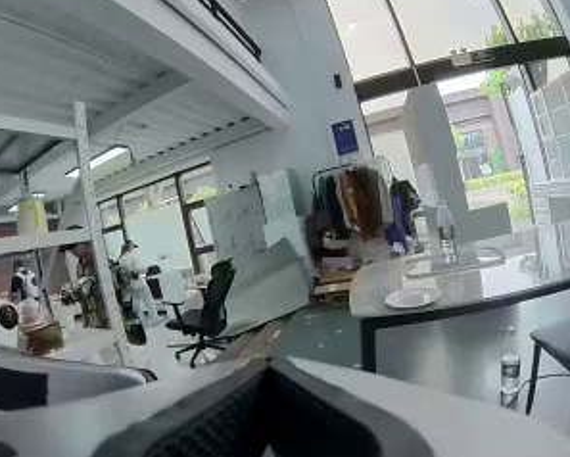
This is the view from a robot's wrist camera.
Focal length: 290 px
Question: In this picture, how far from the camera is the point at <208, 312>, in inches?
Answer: 111.3

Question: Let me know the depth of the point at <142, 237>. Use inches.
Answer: 211.5

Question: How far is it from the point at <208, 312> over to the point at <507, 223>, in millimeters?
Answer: 2927

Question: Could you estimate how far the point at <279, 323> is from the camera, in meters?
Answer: 3.151

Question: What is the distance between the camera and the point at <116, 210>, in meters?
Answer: 5.505

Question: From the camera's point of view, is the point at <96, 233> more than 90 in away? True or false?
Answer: False.

